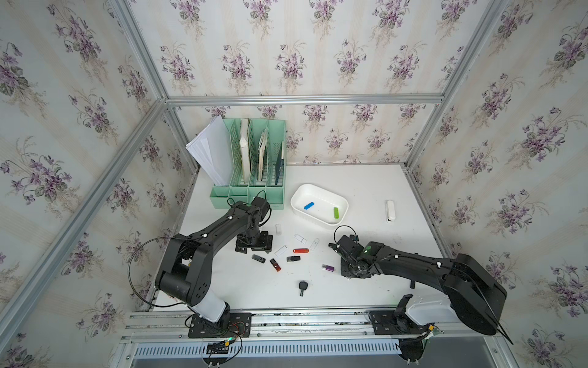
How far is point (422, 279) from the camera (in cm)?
50.5
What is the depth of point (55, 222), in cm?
54.5
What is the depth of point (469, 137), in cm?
87.5
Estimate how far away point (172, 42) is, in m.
0.813
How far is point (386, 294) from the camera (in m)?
0.815
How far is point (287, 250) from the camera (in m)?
0.922
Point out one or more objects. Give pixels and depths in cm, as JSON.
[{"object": "black silver swivel usb drive", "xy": [261, 259], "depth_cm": 88.7}, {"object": "red black usb drive", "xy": [274, 263], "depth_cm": 87.7}, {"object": "white ribbed usb drive", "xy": [300, 239], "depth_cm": 94.7}, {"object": "dark grey usb drive", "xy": [292, 258], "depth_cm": 89.7}, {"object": "black car key", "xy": [303, 285], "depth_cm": 80.1}, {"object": "white book in organizer", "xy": [244, 141], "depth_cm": 94.7}]
